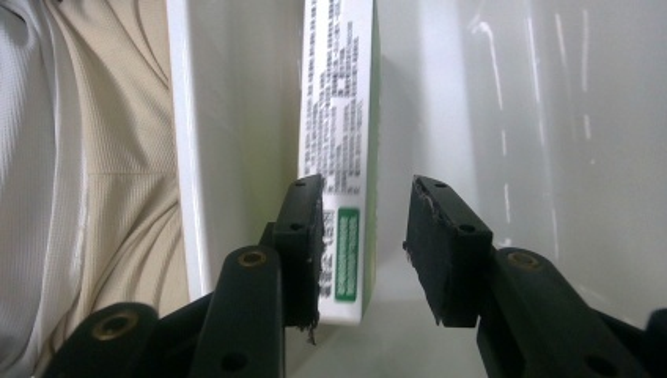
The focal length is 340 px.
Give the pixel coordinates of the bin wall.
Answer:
(238, 118)

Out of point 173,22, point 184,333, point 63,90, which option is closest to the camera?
point 184,333

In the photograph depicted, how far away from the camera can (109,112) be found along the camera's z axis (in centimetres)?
28.5

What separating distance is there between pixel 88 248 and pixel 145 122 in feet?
0.372

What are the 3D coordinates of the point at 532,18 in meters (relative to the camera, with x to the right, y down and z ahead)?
(0.128, -0.109, 0.217)

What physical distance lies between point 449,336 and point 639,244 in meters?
0.129

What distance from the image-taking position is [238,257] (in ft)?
0.238

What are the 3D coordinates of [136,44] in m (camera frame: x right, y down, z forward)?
(-0.174, -0.127, 0.299)

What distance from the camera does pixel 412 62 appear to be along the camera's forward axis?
0.745ft

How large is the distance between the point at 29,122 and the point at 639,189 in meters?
0.421

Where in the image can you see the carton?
(339, 95)

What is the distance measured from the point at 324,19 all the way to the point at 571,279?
0.696 feet

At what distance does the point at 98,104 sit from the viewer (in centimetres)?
28.1

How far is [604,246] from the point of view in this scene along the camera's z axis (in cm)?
21.1

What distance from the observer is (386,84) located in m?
0.229

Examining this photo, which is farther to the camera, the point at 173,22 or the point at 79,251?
the point at 79,251

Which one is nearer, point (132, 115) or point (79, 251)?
point (79, 251)

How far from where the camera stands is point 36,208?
10.11 inches

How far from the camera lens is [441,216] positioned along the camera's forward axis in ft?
0.274
